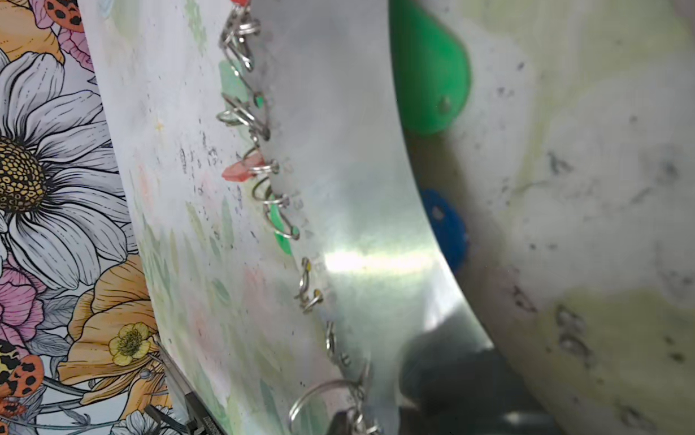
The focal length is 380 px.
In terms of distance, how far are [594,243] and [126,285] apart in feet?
2.29

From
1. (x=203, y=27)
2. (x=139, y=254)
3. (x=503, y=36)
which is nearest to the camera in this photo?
(x=503, y=36)

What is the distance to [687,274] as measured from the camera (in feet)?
0.19

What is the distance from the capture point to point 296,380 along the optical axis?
204 mm

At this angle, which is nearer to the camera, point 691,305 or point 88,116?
point 691,305

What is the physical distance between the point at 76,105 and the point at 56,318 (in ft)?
0.96

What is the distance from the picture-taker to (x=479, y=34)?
77mm

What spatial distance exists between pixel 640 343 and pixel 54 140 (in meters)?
0.71

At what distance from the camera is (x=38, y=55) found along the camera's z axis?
57.3 cm

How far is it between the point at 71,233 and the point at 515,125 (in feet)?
2.25

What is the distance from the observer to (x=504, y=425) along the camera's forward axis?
3.44 inches

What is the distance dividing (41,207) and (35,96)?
0.485ft

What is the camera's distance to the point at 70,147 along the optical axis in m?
0.59

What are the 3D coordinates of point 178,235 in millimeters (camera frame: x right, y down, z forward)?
(-151, 15, 357)

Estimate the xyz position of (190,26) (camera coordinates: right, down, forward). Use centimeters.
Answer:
(-8.7, -10.0, 21.8)

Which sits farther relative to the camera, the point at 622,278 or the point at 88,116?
the point at 88,116

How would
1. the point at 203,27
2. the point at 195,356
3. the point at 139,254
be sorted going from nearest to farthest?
the point at 203,27, the point at 195,356, the point at 139,254

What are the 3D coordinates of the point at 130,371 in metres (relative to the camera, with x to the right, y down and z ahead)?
(-0.345, 0.231, 0.641)

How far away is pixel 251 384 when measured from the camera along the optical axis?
274 millimetres

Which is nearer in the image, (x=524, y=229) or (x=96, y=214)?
(x=524, y=229)

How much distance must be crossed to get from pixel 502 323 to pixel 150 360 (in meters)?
0.70

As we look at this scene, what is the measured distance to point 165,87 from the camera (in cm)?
28.4

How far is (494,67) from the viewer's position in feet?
0.25
